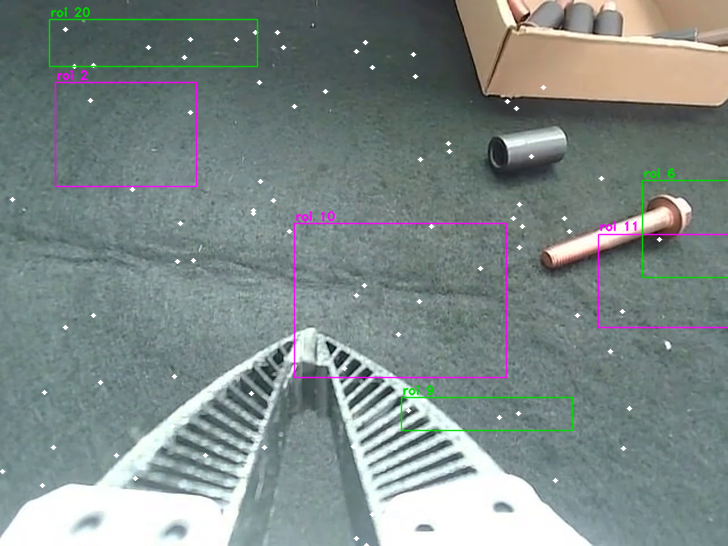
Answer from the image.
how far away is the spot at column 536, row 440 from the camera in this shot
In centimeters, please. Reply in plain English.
That's 18.3 centimeters.

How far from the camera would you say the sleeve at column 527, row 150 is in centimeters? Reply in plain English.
That's 23.5 centimeters.

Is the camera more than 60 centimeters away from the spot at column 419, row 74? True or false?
False.

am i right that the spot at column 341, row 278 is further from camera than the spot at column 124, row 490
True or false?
True.

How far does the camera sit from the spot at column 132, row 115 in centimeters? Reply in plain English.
Around 22.5 centimeters.

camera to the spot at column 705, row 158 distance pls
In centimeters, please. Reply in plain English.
27.5 centimeters from the camera.

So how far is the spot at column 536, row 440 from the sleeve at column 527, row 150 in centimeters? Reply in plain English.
Close to 12.6 centimeters.

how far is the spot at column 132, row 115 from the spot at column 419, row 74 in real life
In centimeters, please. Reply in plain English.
Around 14.2 centimeters.

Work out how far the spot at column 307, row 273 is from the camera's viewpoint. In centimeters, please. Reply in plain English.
Roughly 20.1 centimeters from the viewpoint.

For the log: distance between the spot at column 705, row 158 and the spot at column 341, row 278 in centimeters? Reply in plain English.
That's roughly 21.4 centimeters.

